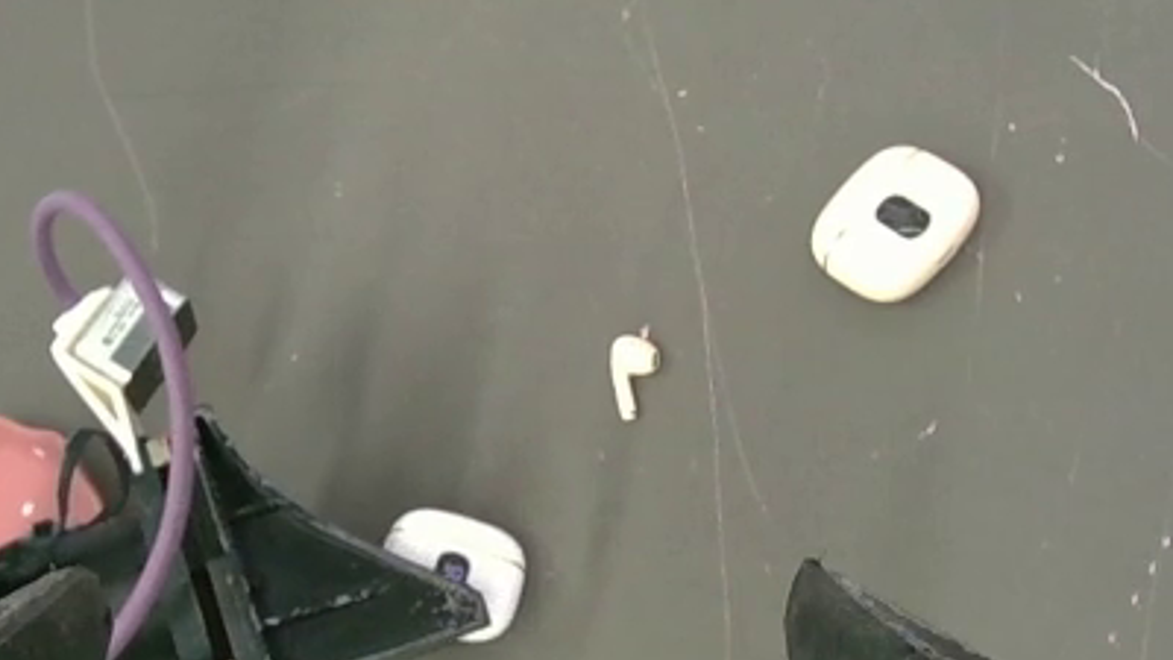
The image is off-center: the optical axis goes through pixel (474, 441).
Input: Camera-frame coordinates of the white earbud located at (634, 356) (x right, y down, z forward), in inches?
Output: (2.4, -1.3, 17.2)
